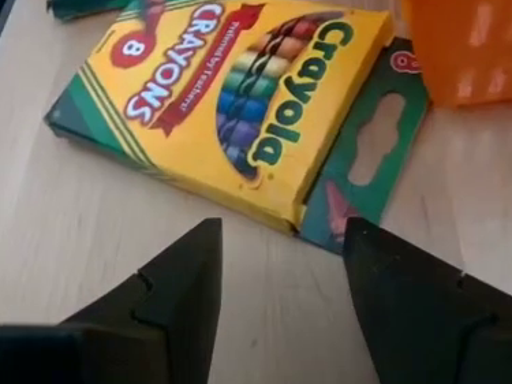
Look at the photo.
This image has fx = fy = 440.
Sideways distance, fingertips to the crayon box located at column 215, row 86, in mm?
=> 18 millimeters to the left, roughly.
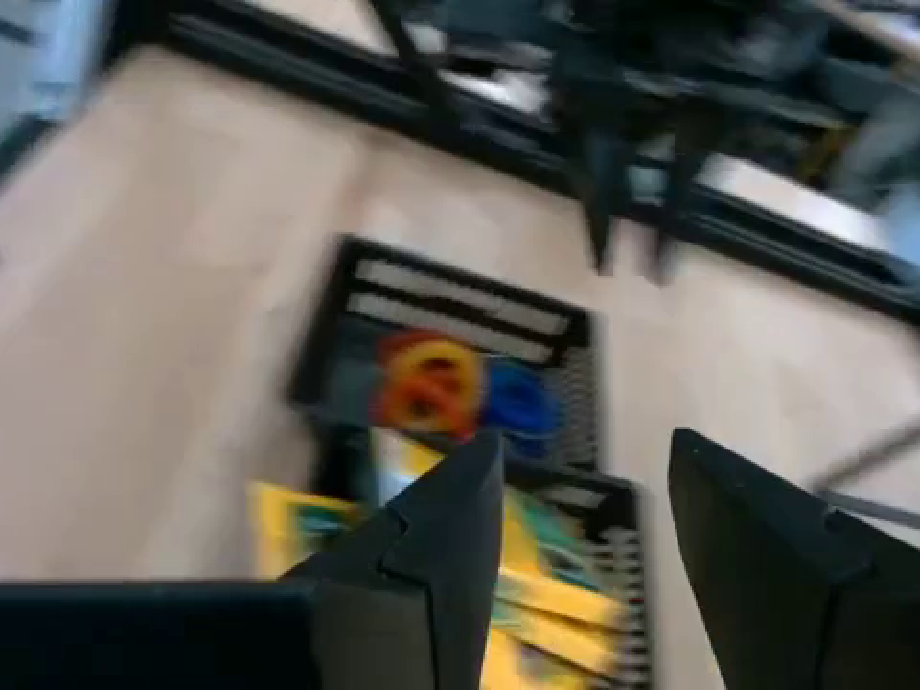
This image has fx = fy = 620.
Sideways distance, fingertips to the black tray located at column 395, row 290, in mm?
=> 84 millimeters to the left, roughly.
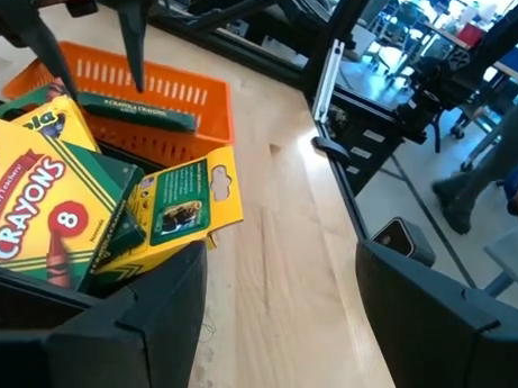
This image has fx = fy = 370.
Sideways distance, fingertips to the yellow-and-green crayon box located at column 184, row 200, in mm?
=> 44 millimeters to the left, roughly.
